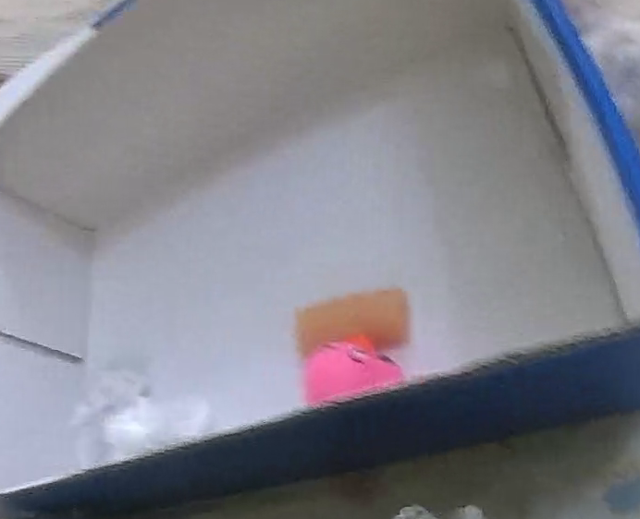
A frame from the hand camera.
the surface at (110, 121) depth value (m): 0.328
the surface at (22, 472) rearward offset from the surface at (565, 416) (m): 0.117
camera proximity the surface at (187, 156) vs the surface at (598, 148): surface at (598, 148)
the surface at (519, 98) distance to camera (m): 0.264
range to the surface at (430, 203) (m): 0.264
